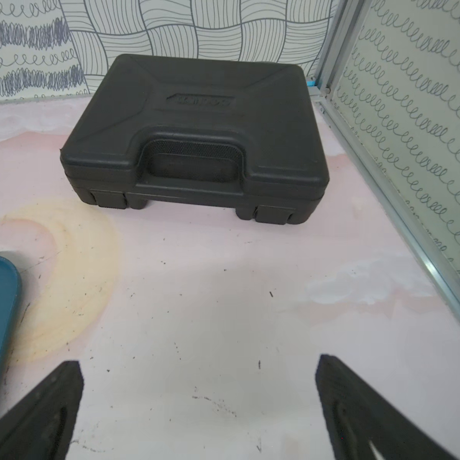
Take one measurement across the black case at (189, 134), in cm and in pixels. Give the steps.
True size ≈ 22.9 cm
Edges: (76, 124), (323, 148)
Apparent size = sqrt((323 - 76)^2 + (148 - 124)^2) = 248 px
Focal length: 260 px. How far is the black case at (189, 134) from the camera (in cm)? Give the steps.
Distance = focal length * true size / apparent size = 260 * 22.9 / 248 = 24.0 cm
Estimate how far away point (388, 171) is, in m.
0.372
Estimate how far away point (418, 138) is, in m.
0.320
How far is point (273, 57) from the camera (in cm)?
43.0
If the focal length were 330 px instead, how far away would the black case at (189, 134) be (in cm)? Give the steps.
Distance = focal length * true size / apparent size = 330 * 22.9 / 248 = 30.5 cm
